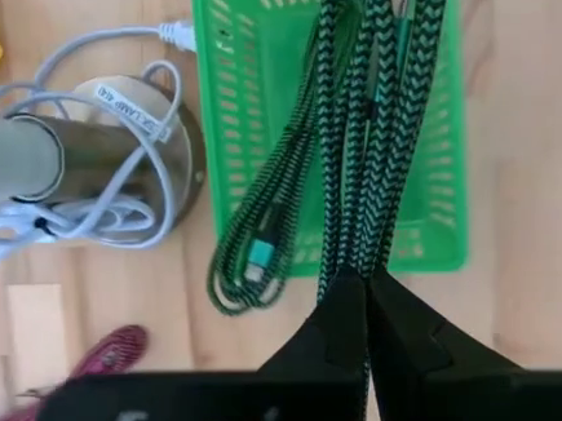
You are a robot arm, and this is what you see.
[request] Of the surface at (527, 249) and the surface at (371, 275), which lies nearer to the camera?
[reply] the surface at (371, 275)
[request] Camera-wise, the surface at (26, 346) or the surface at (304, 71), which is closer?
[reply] the surface at (304, 71)
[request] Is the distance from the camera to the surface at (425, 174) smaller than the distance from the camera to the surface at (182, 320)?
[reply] yes
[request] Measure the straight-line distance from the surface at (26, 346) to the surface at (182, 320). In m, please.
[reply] approx. 0.120 m
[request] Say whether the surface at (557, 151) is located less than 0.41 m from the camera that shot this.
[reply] yes
